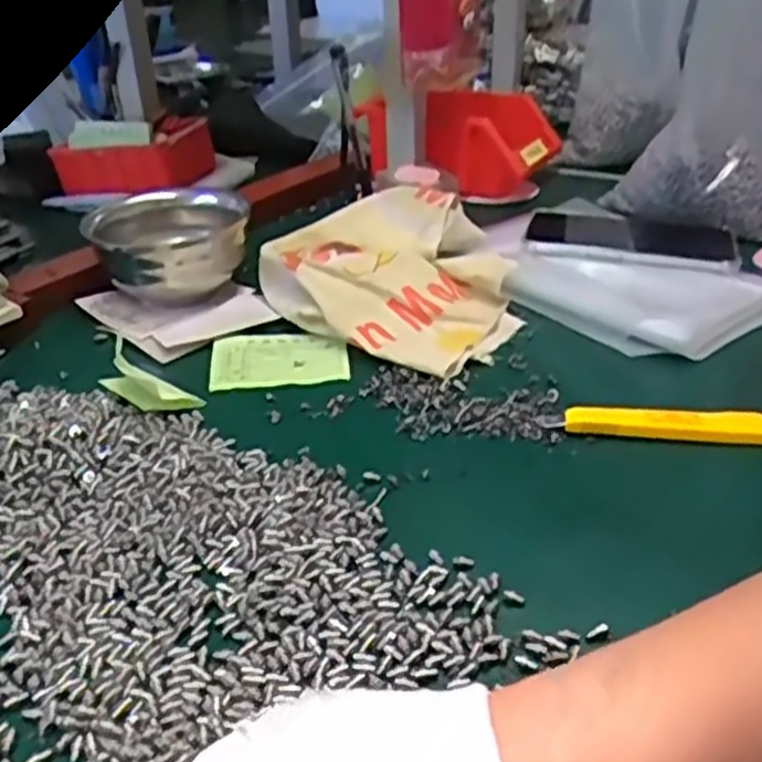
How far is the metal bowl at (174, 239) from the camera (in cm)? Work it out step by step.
Endpoints: (80, 231), (246, 231)
Real span ≈ 13.3 cm
Apparent span = 246 − 80 = 166 px
Focal length ≈ 810 px
Depth = focal length × real span ÷ apparent span = 810 × 13.3 ÷ 166 = 64.9 cm
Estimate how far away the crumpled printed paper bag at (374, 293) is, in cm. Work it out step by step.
Endpoints: (258, 271), (510, 271)
Real span ≈ 19.2 cm
Apparent span = 510 − 258 = 252 px
Depth = focal length × real span ÷ apparent span = 810 × 19.2 ÷ 252 = 61.7 cm
